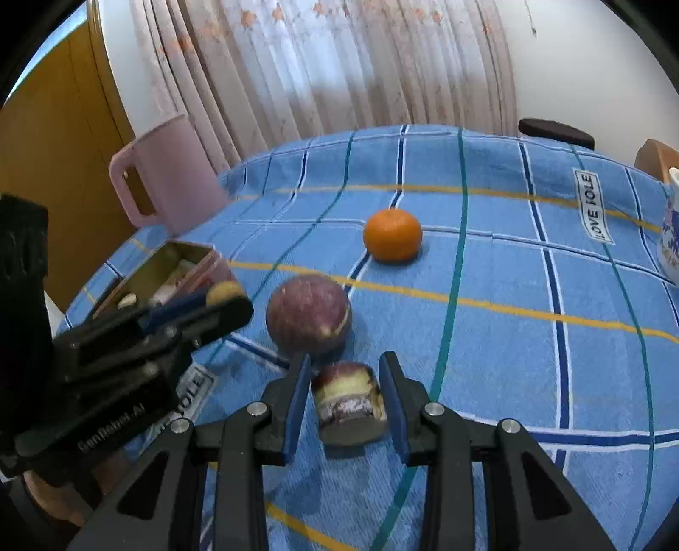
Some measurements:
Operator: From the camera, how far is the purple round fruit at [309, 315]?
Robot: 13.3 centimeters
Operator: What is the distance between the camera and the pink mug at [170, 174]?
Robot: 34.3 centimeters
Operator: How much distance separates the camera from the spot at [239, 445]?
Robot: 6.0 centimeters
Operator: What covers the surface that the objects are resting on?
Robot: They are resting on a blue cloth with a pattern of crossing lines.
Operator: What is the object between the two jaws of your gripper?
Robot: It is a small, roughly cylindrical object with a pale yellow and dark reddish-brown side.
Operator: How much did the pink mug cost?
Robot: Can't tell from the photo.
